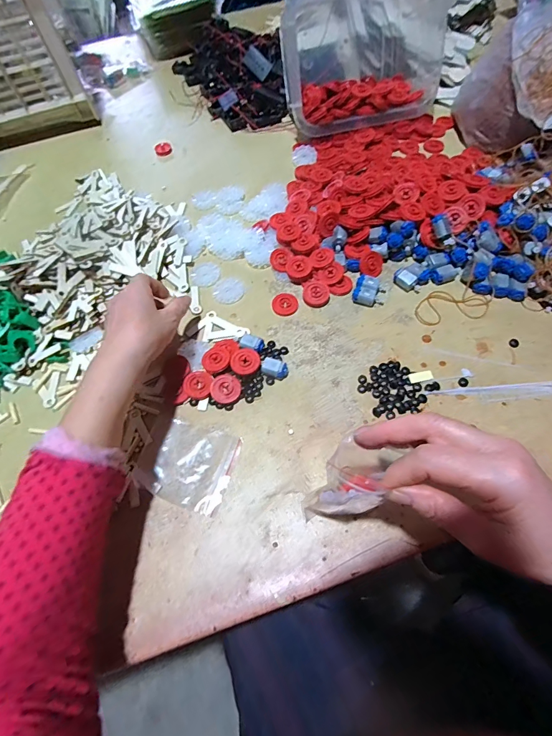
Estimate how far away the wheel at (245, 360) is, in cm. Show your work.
Edges: (229, 363), (261, 363)
Physical size ≈ 3.5 cm
Size in the image = 261 − 229 = 32 px
Focal length ≈ 370 px
Depth = focal length × physical size / size in the image = 370 × 3.5 / 32 = 40.5 cm
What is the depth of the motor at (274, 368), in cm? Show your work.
Edges: (260, 369), (288, 369)
Physical size ≈ 3.1 cm
Size in the image = 288 − 260 = 28 px
Depth = focal length × physical size / size in the image = 370 × 3.1 / 28 = 41.0 cm
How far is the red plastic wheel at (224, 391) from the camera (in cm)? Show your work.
Edges: (226, 373), (226, 405)
Physical size ≈ 3.5 cm
Size in the image = 405 − 373 = 32 px
Depth = focal length × physical size / size in the image = 370 × 3.5 / 32 = 40.5 cm
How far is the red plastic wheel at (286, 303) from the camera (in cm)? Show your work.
Edges: (271, 305), (298, 305)
Physical size ≈ 3.4 cm
Size in the image = 298 − 271 = 27 px
Depth = focal length × physical size / size in the image = 370 × 3.4 / 27 = 46.6 cm
